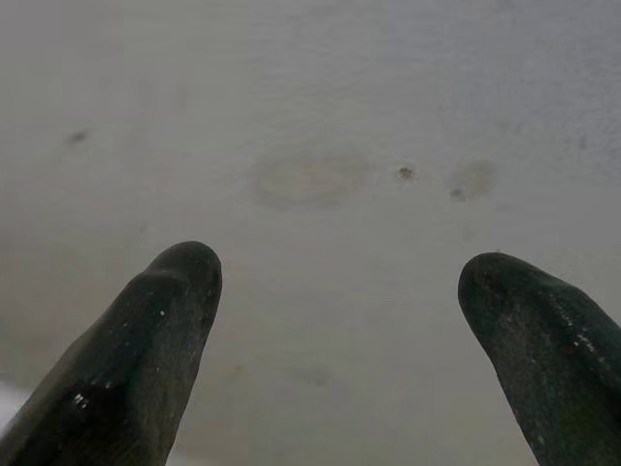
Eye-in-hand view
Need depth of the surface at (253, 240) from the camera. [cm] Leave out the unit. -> 31.7
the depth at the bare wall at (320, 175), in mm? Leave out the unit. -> 286
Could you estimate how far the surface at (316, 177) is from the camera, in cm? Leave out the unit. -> 28.7
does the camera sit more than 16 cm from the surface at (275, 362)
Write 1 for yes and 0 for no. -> 1
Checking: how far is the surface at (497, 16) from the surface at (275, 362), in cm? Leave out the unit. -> 31.4
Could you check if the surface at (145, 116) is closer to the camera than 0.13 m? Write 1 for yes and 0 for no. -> 0
